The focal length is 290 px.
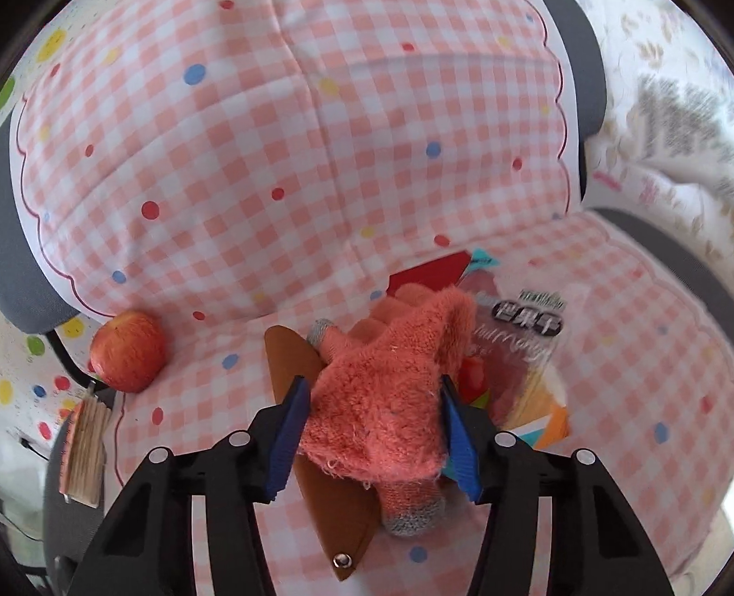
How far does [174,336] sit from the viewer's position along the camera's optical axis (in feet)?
0.79

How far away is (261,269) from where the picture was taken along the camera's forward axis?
8.76 inches

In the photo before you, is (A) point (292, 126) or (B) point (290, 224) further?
(B) point (290, 224)

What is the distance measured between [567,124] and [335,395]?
1.196 feet

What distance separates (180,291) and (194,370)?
0.07 metres

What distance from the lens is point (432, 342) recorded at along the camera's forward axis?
0.11m

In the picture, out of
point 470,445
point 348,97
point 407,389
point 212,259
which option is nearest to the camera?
point 470,445

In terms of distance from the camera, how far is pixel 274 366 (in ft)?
0.52

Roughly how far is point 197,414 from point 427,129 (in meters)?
0.28

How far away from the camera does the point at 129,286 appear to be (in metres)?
0.19

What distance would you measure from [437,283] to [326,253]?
0.10 m

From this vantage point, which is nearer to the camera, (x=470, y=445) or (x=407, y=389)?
(x=470, y=445)

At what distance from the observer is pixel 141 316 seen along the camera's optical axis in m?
0.20

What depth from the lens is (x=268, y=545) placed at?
0.326 feet

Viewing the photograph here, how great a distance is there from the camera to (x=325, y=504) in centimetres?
10.3

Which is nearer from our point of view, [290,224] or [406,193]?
[290,224]

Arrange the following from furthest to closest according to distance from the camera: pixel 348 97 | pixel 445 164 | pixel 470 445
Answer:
1. pixel 445 164
2. pixel 348 97
3. pixel 470 445

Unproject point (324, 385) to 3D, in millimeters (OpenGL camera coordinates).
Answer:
(-17, -35, -113)

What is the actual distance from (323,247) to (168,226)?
0.426ft

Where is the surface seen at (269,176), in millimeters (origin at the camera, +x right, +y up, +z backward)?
(-68, 85, -181)

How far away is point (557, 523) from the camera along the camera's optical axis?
4.7 cm

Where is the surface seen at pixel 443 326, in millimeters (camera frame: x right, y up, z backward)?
(30, -11, -111)

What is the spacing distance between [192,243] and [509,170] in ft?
1.00
